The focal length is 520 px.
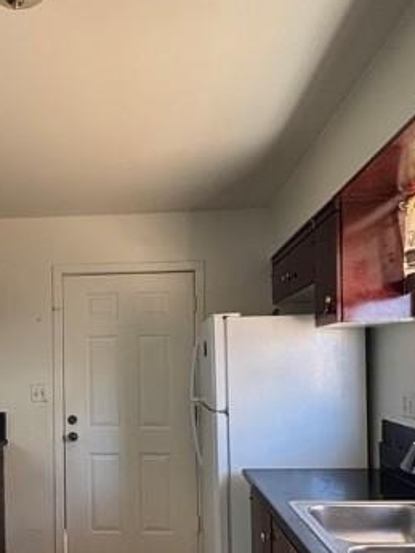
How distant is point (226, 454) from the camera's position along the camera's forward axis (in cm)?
250

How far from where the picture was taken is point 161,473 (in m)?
3.32

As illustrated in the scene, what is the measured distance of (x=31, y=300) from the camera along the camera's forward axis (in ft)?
11.2

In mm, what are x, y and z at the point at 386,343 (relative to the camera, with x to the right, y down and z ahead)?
(817, 347, 2596)

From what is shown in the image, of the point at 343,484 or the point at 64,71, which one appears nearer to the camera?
the point at 64,71

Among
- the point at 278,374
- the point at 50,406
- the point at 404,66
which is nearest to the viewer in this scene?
the point at 404,66

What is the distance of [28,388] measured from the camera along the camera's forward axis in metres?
3.31

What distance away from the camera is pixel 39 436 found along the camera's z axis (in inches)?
128

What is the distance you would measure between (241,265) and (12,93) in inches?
78.9

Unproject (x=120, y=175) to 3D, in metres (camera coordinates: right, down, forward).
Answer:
(-0.49, -0.52, 2.89)

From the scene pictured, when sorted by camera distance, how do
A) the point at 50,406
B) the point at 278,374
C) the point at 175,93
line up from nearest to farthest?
the point at 175,93 → the point at 278,374 → the point at 50,406

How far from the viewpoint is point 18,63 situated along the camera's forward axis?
1.78 m

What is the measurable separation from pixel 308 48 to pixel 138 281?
1973 mm

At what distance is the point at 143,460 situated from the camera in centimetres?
332

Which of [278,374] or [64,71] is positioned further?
[278,374]

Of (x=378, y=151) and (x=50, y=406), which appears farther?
(x=50, y=406)

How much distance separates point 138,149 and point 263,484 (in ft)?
5.42

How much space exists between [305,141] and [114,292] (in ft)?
5.04

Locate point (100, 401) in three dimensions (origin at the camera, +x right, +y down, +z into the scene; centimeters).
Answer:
(-74, 86, 336)

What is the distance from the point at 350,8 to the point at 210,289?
82.2 inches

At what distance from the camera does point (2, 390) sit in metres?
3.29

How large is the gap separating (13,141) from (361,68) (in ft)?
4.69

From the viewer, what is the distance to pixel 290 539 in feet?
5.28
